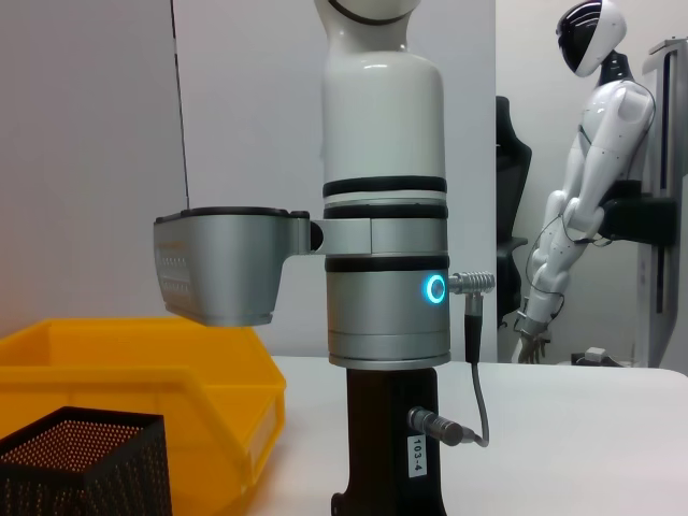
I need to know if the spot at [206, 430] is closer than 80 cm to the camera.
yes

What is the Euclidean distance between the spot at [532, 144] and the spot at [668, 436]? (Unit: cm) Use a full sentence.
The spot at [532, 144] and the spot at [668, 436] sit about 222.4 cm from each other.

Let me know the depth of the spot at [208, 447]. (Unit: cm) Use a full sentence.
Measured from the camera, the spot at [208, 447] is 44.8 cm away.

